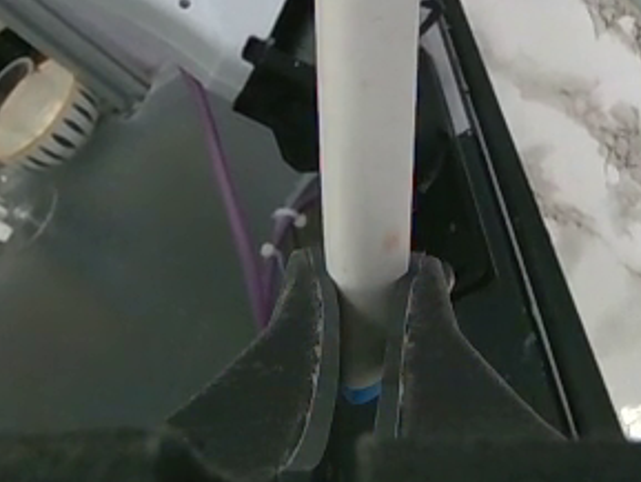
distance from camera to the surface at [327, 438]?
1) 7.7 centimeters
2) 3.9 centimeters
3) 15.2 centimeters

1

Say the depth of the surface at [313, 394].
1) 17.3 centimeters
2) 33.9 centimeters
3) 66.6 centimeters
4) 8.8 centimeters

4

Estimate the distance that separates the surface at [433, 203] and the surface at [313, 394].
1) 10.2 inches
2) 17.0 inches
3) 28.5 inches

2

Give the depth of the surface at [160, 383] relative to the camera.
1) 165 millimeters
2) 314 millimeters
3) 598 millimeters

3

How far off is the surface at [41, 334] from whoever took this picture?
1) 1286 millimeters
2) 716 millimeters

2

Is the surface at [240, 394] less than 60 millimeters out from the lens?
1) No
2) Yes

1

